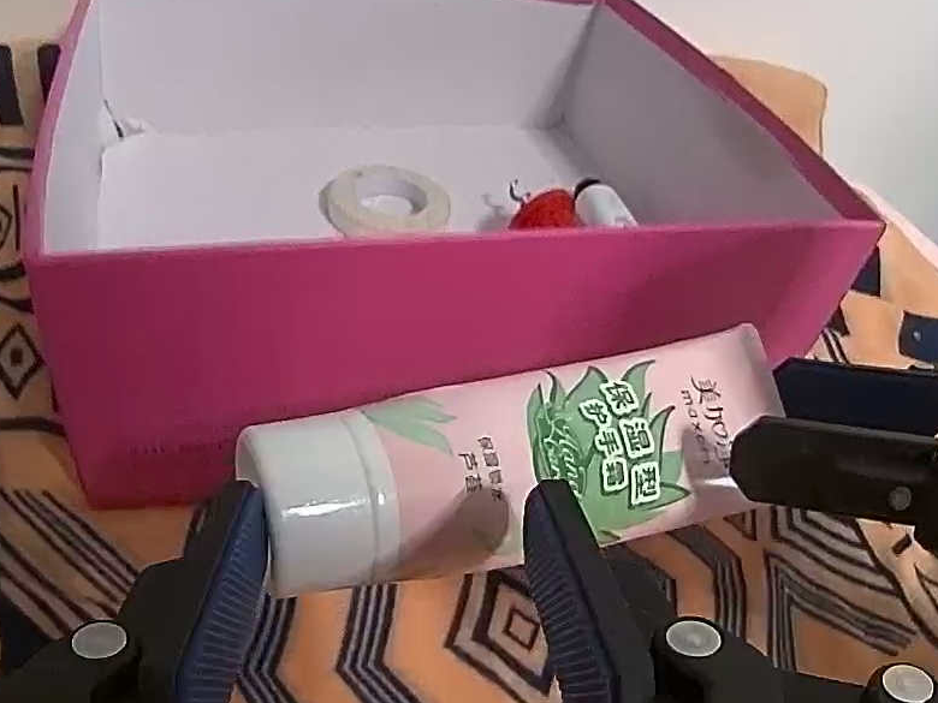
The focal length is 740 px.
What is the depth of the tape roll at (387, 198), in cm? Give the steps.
Real size ≈ 6.5 cm
Edge pixels: (320, 202), (450, 197)
Apparent size = √((450 − 320)² + (202 − 197)²) = 130 px
Depth = focal length × real size / apparent size = 740 × 6.5 / 130 = 37.0 cm
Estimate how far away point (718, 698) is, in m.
0.066
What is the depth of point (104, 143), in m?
0.368
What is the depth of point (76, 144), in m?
0.258
